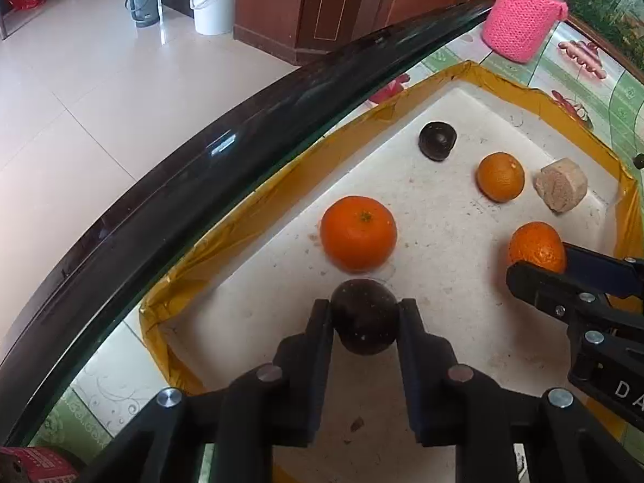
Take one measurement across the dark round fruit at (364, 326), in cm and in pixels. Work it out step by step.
Actual span ~ 2.8 cm
Endpoints: (364, 278), (364, 355)
Span in the image = 355 - 278 = 77 px
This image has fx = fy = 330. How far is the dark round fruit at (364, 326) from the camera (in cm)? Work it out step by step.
Distance from the camera = focal length * actual span / span in the image = 330 * 2.8 / 77 = 12.0 cm
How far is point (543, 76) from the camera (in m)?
0.355
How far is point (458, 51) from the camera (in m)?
0.312
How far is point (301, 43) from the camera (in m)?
1.321
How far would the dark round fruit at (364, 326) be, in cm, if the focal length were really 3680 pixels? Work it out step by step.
Distance from the camera = focal length * actual span / span in the image = 3680 * 2.8 / 77 = 133.8 cm
